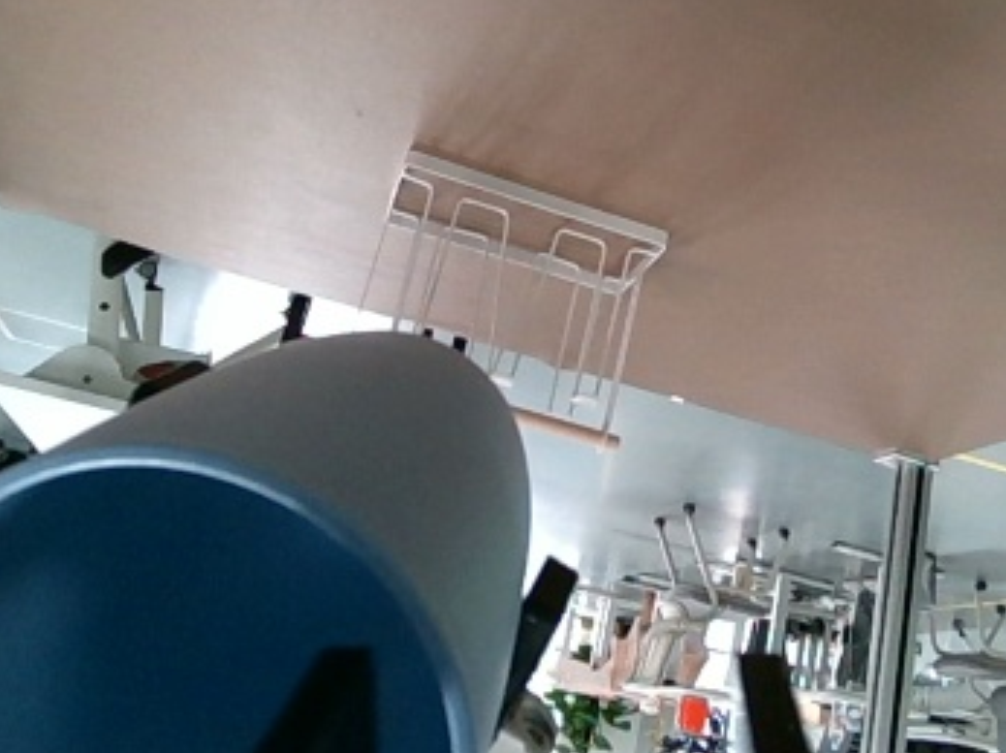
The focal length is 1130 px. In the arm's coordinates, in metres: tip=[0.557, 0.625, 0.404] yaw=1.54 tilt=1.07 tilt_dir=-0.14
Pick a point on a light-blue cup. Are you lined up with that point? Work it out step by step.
Light-blue cup: pixel (91, 638)
Spot straight below the gripper: above the image
Gap right in the image ~ -0.081 m
Gap up in the image ~ -0.023 m
Image right, in the arm's axes = (cos(yaw), sin(yaw)) = (cos(1.54), sin(1.54)) = (0.031, 1.000)
Image up, in the arm's axes = (-sin(yaw), cos(yaw)) = (-1.000, 0.031)
Move = gap right * image right + gap up * image up = -0.081 * (0.031, 1.000) + (-0.023) * (-1.000, 0.031) = (0.020, -0.082) m
Target = tip + move = (0.557, 0.625) + (0.020, -0.082) = (0.577, 0.543) m
Length of the move = sqrt(0.020**2 + (-0.082)**2) = 0.084 m
Lined up (within 0.02 m)? 0.084 >= 0.02, so no
